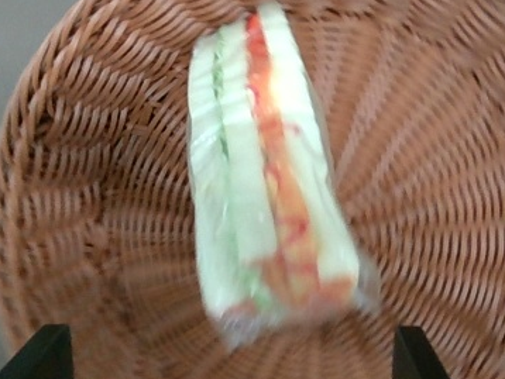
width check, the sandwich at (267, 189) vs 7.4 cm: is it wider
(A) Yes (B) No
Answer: (B)
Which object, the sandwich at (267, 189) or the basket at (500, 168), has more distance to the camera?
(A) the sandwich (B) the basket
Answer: (B)
